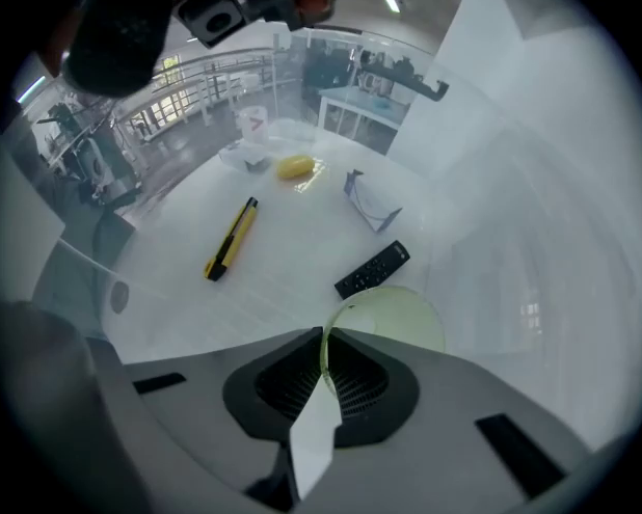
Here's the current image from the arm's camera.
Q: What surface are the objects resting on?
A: A white tabletop
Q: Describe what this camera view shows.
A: A wide, fisheye view looks past a gripper toward a white table in a large indoor room. On the table are a yellow and black utility knife, a black remote, a yellow rounded object and a few other small items, with a pale green translucent cup close to the gripper. Railings, windows and another table with equipment can be seen in the background.
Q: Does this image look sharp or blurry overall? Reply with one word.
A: Blurry
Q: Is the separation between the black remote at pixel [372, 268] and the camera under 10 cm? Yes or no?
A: No.
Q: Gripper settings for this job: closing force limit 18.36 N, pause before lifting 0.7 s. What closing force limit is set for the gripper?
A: The closing force limit is set to 18.36 N.
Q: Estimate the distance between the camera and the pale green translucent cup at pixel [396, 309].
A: 12.6 cm.
